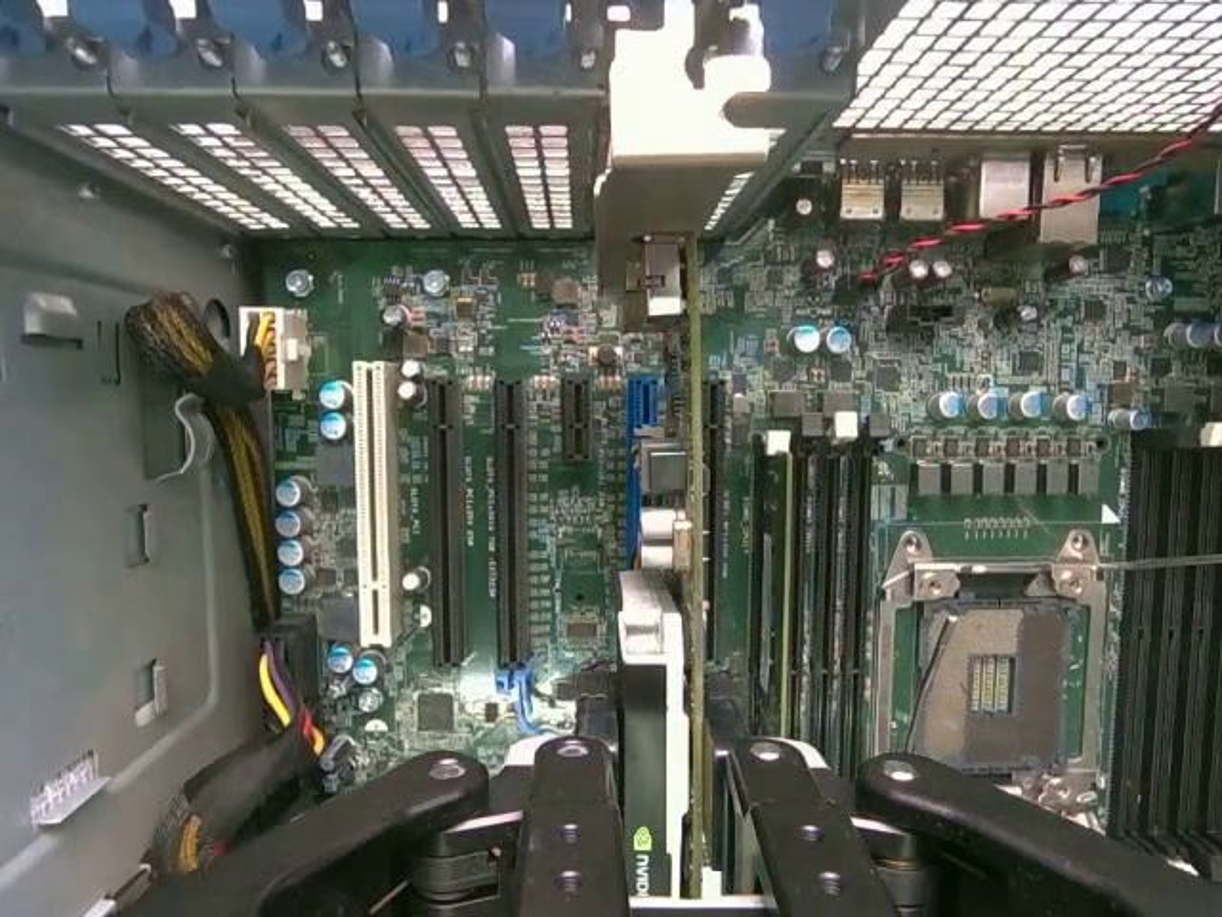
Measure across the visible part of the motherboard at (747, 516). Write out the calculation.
True size ≈ 27.1 cm
Endpoints: (281, 514), (1125, 519)
Size in the image = √((1125 − 281)² + (519 − 514)²) = 844 px
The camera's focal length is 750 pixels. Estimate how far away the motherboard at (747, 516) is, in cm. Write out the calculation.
Distance from the camera = focal length × true size / size in the image = 750 × 27.1 / 844 = 24.1 cm
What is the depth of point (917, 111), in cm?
18.5
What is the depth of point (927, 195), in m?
0.219
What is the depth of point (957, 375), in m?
0.240
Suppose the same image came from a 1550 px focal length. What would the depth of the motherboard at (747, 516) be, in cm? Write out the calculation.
Distance from the camera = focal length × true size / size in the image = 1550 × 27.1 / 844 = 49.8 cm
